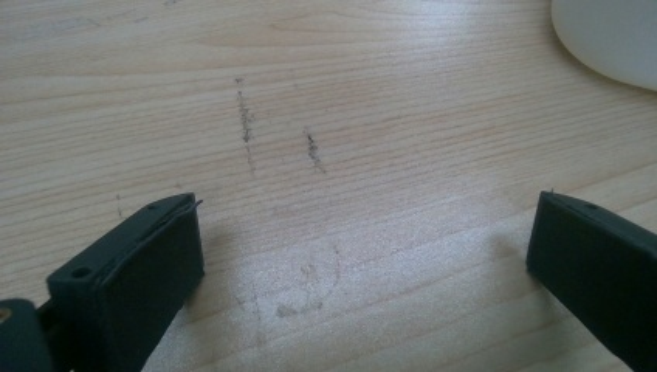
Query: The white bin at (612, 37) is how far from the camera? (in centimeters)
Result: 13.1 cm
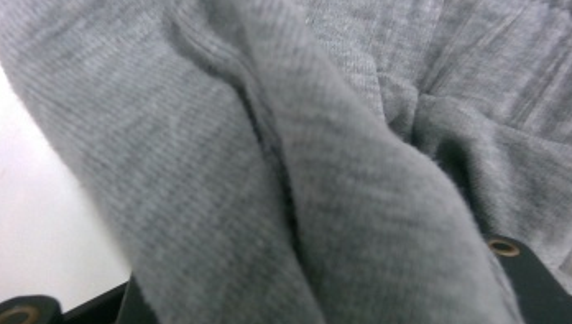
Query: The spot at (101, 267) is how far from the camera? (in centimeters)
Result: 10.5 cm
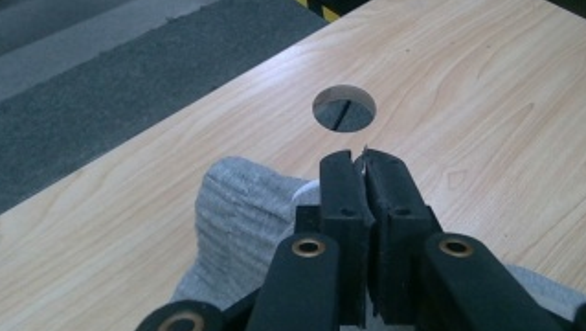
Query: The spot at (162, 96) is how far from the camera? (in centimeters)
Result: 116.1 cm
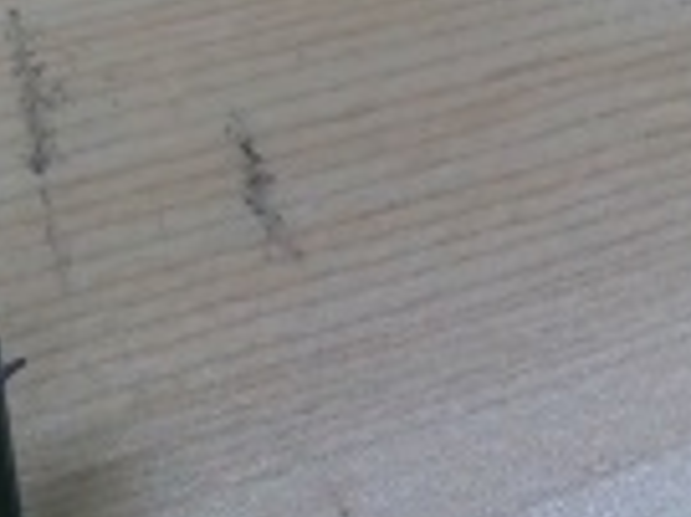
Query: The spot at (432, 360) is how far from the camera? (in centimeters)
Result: 10.6 cm
